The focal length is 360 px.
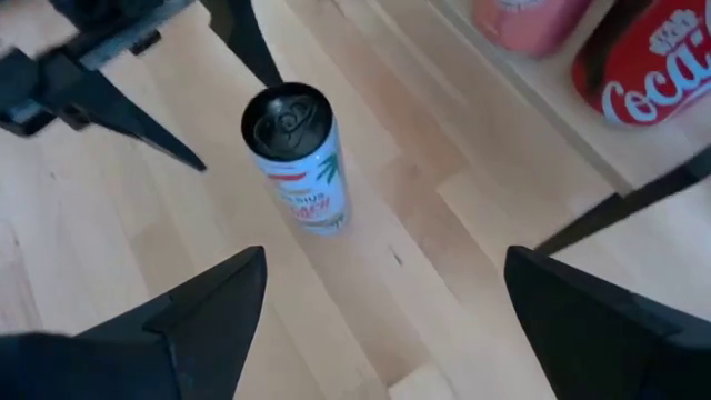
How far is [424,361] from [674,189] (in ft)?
0.702

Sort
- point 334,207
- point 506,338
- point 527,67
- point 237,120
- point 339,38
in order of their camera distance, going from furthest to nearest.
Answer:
1. point 339,38
2. point 237,120
3. point 506,338
4. point 334,207
5. point 527,67

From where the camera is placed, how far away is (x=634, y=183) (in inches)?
7.77

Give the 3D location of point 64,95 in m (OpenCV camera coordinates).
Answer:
(-0.140, -0.050, 0.173)

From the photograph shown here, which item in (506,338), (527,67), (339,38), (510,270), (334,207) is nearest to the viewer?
(510,270)

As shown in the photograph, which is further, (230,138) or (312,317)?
(230,138)

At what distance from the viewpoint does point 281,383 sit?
30.1 centimetres

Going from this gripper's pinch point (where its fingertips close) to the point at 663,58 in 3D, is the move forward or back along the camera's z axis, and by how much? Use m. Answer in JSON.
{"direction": "forward", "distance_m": 0.052}

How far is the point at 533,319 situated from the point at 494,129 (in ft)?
1.045

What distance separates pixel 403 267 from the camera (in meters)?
0.331

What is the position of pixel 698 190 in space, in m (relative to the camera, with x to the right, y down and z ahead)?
(0.329, -0.008, 0.343)

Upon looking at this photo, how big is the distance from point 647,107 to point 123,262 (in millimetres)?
421

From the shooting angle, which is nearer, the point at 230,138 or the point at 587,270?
the point at 587,270

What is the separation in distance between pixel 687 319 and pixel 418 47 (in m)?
0.408

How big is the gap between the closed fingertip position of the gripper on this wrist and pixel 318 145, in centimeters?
11.1

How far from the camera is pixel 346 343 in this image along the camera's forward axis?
310mm

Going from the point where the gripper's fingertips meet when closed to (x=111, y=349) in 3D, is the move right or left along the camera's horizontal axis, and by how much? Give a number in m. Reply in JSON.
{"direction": "left", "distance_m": 0.041}

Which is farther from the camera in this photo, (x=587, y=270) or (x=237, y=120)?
(x=237, y=120)

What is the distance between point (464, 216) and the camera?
34.6 cm

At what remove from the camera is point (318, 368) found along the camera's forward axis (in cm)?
30.4

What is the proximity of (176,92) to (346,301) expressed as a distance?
0.307 meters

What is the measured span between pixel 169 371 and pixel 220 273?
0.090ft

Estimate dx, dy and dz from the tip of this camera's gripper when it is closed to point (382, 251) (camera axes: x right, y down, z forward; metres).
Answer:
(0.016, 0.031, 0.228)

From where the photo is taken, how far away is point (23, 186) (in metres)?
0.381

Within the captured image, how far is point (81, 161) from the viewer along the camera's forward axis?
38.9 cm

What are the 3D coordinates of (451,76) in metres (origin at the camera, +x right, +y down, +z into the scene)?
(0.109, -0.137, 0.404)

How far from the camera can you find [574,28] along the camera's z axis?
21.6 centimetres
